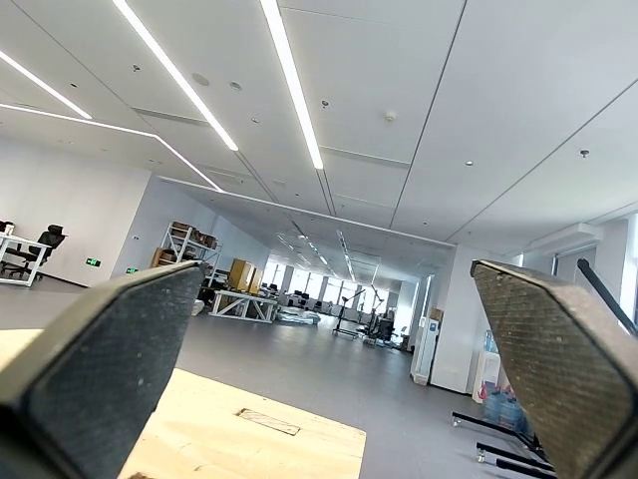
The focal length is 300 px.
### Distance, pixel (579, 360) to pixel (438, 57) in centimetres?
239 cm.

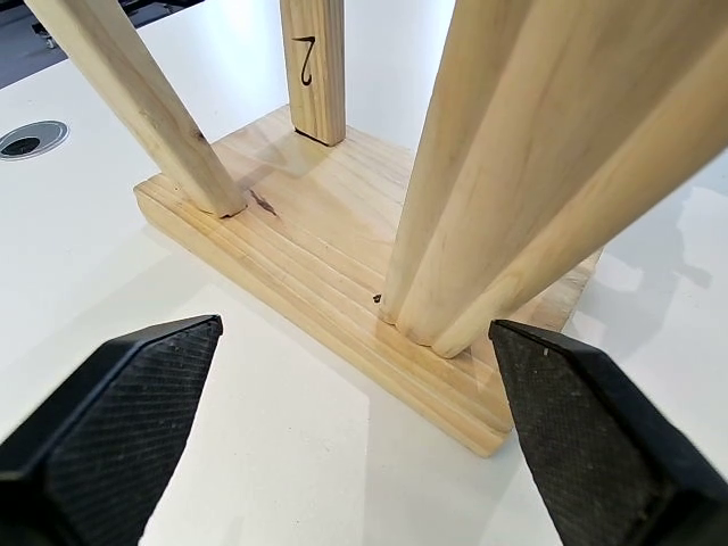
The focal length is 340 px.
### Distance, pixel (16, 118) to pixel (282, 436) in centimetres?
39 cm.

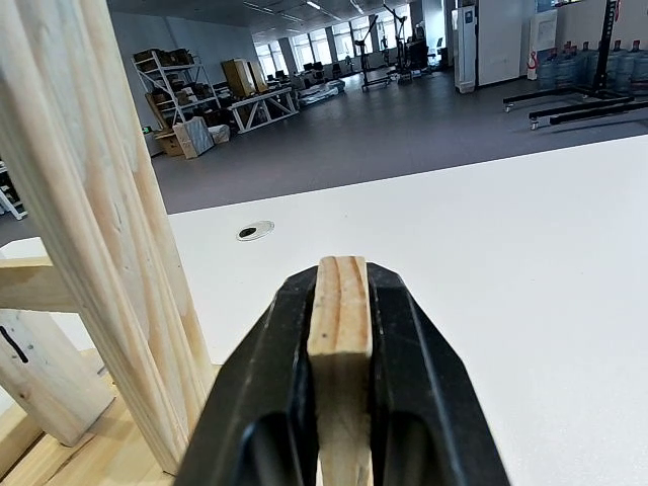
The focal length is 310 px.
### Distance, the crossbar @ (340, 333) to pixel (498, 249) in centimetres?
29 cm.

